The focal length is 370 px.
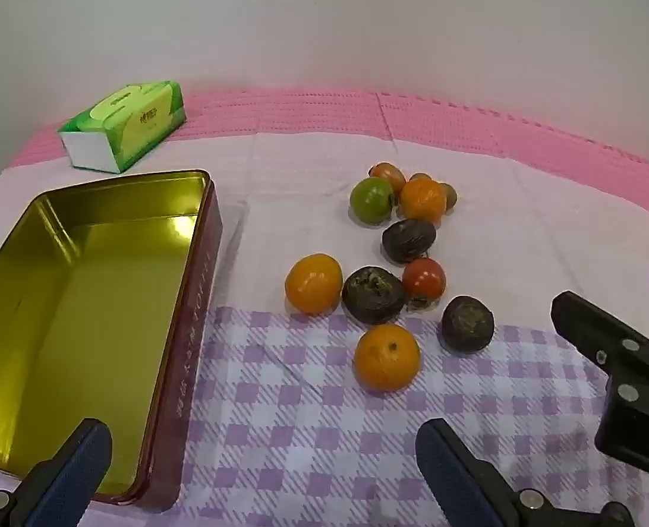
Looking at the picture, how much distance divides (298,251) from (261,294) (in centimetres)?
4.8

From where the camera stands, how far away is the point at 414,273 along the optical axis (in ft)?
0.776

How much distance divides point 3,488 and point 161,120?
0.406 metres

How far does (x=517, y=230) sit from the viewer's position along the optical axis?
0.312 m

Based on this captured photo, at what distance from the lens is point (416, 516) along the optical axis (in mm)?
155

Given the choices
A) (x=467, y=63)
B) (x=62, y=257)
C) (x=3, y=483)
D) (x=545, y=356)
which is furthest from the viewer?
(x=467, y=63)

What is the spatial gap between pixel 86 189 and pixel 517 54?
0.579 metres

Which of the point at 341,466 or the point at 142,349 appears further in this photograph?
the point at 142,349

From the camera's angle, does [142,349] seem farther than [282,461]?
Yes

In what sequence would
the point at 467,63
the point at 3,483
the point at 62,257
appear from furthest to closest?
the point at 467,63 → the point at 62,257 → the point at 3,483

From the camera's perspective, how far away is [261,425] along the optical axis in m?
0.185

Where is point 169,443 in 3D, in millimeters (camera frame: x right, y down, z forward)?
(-72, 85, 147)

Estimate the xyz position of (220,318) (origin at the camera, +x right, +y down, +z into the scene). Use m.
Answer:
(-0.068, 0.036, 0.230)

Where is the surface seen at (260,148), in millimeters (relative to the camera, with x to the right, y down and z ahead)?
(-65, -126, 378)

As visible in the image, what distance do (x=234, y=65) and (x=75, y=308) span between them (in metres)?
0.406

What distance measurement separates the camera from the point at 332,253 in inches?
10.81

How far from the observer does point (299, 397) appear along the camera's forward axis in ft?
0.648

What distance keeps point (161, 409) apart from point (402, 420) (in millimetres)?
130

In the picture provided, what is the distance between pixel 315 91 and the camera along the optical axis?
487mm

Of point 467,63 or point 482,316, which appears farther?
point 467,63

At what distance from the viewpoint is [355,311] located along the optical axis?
227 mm

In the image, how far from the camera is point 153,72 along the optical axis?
46.1 cm

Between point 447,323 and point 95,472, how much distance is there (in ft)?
0.670
